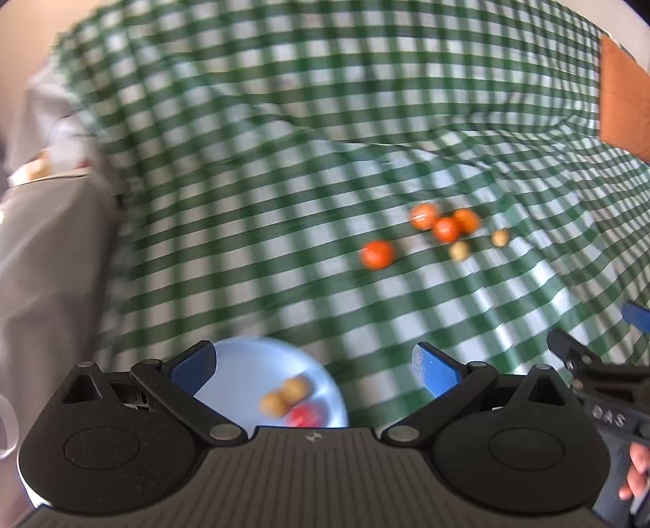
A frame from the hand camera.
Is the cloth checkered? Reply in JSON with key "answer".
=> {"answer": "yes"}
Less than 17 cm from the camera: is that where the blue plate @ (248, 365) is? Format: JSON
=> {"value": false}
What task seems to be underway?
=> Gathering small round items onto a plate
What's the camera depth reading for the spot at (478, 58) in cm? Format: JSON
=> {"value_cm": 46.2}
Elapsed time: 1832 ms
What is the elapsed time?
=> The elapsed time is 1832 ms.
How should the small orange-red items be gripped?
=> Gently, to avoid squashing them
